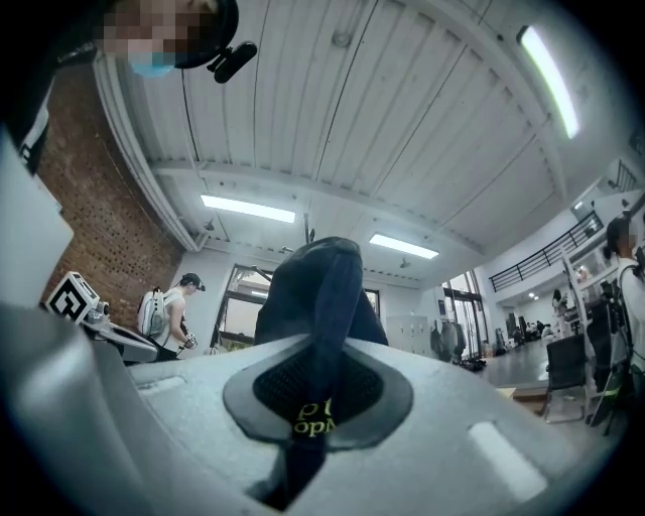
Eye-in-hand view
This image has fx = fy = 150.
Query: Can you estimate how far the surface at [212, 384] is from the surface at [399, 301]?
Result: 4153 millimeters
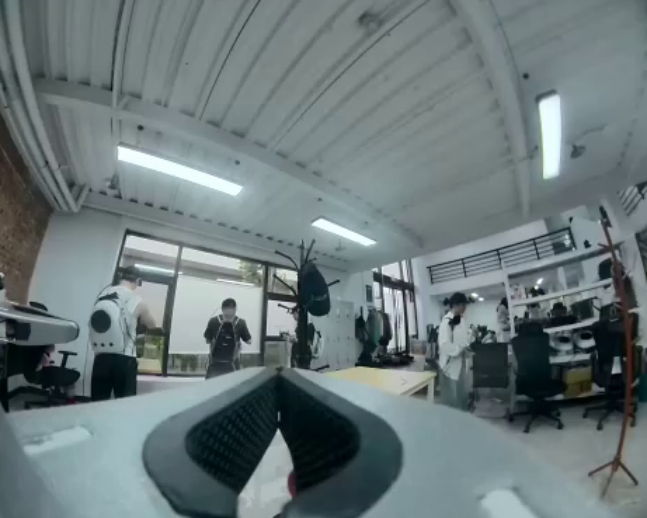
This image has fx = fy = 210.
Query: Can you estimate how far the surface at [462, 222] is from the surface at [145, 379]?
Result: 5654 millimeters
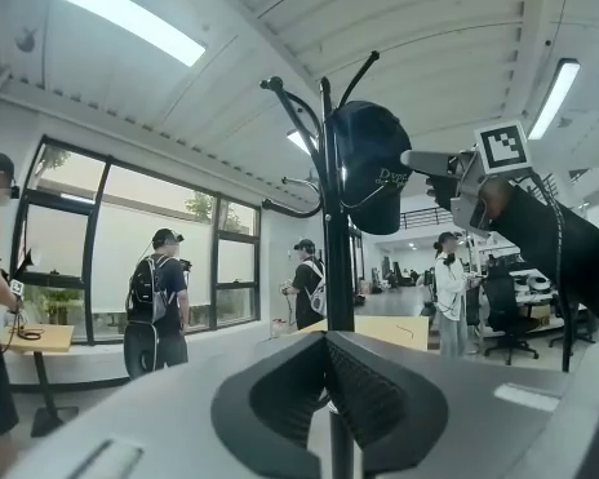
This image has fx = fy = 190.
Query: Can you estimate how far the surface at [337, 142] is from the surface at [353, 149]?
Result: 67 millimeters
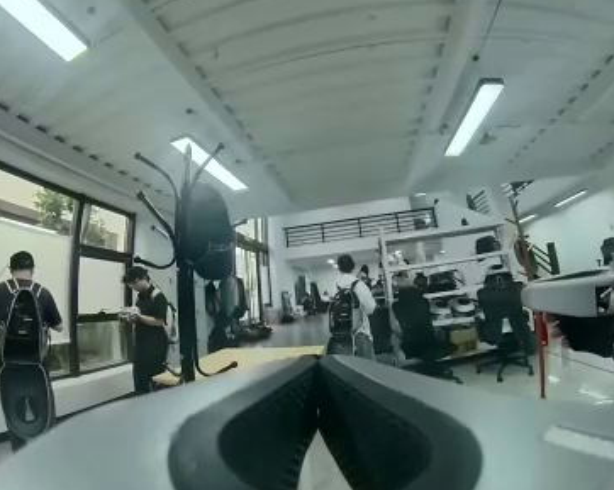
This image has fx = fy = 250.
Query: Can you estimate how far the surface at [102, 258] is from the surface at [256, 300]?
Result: 3160 millimeters
